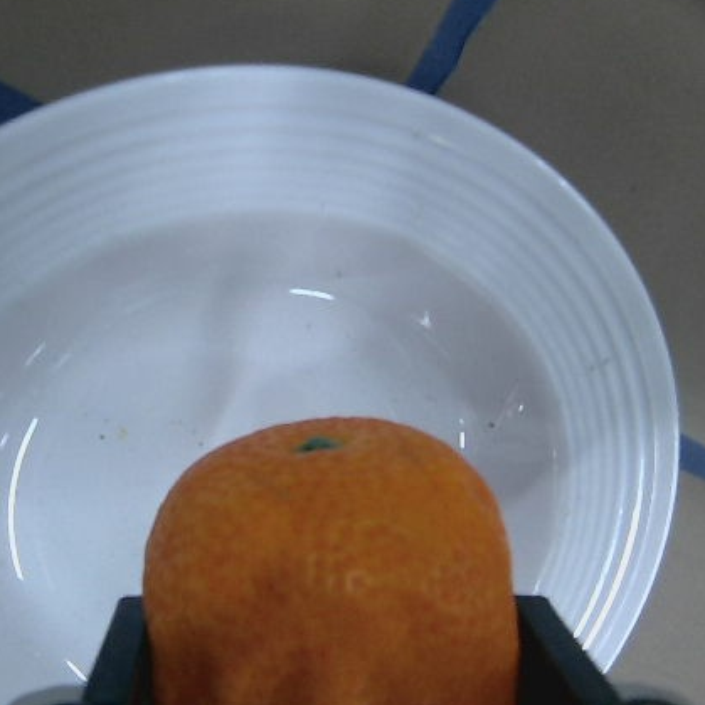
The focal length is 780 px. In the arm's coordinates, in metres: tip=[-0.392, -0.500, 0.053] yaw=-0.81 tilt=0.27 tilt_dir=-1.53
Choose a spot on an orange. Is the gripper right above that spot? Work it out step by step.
Orange: pixel (332, 611)
Spot straight below the gripper: (267, 498)
Gap right in the image ≈ -0.006 m (measured in the arm's xy plane; from this camera angle, the point appears right of the landing spot)
Gap up in the image ≈ 0.024 m (measured in the arm's xy plane; from this camera angle, the point appears below the landing spot)
Image right, in the arm's axes = (cos(yaw), sin(yaw)) = (cos(-0.81), sin(-0.81)) = (0.689, -0.724)
Image up, in the arm's axes = (-sin(yaw), cos(yaw)) = (0.724, 0.689)
Move = gap right · image right + gap up · image up = -0.006 · (0.689, -0.724) + 0.024 · (0.724, 0.689) = (0.013, 0.021) m
Goal = tip + move = (-0.392, -0.500) + (0.013, 0.021) = (-0.379, -0.479) m
Distance to move = √(0.013² + 0.021²) = 0.025 m
Lined up (within 0.02 m)? 0.025 ≥ 0.02, so no
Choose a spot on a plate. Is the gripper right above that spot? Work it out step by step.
Plate: pixel (174, 263)
Spot straight below the gripper: (267, 498)
Gap right in the image ≈ -0.024 m
Gap up in the image ≈ 0.072 m
Image right, in the arm's axes = (cos(yaw), sin(yaw)) = (cos(-0.81), sin(-0.81)) = (0.689, -0.724)
Image up, in the arm's axes = (-sin(yaw), cos(yaw)) = (0.724, 0.689)
Move = gap right · image right + gap up · image up = -0.024 · (0.689, -0.724) + 0.072 · (0.724, 0.689) = (0.036, 0.067) m
Goal = tip + move = (-0.392, -0.500) + (0.036, 0.067) = (-0.356, -0.433) m
Distance to move = √(0.036² + 0.067²) = 0.076 m
Lined up (within 0.02 m)? 0.076 ≥ 0.02, so no
